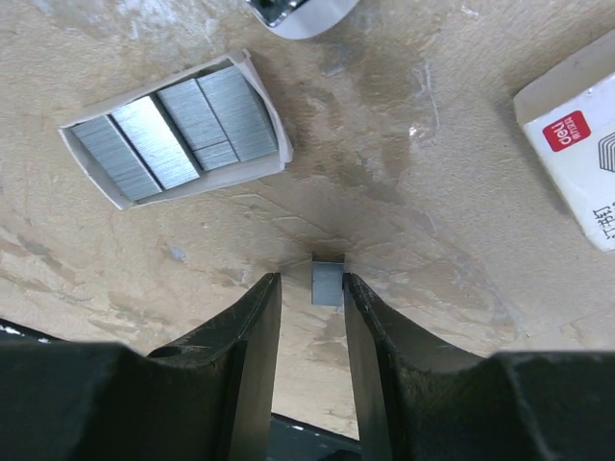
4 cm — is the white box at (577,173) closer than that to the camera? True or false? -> false
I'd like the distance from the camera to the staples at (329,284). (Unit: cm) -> 15.4 cm
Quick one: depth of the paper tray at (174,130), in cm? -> 10.5 cm
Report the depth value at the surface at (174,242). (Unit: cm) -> 14.8 cm
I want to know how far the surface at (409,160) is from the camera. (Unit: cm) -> 11.6 cm
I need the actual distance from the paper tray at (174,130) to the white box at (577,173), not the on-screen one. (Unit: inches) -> 4.2 in
